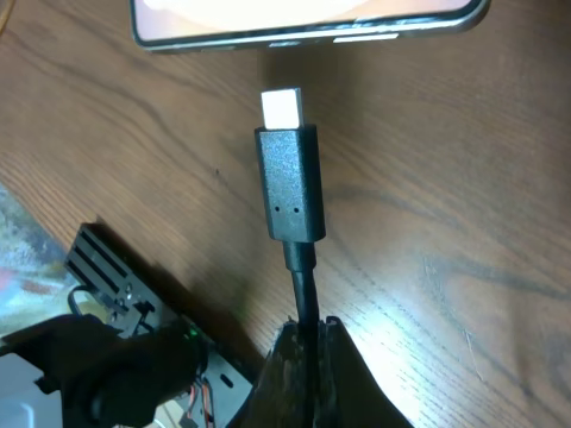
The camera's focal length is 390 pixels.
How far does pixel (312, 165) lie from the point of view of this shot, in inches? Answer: 3.4in
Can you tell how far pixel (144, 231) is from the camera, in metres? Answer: 0.440m
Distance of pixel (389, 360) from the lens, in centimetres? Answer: 31.0cm
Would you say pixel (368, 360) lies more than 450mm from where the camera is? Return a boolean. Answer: false
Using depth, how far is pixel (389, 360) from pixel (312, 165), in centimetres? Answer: 27.1cm
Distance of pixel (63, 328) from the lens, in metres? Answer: 0.281m
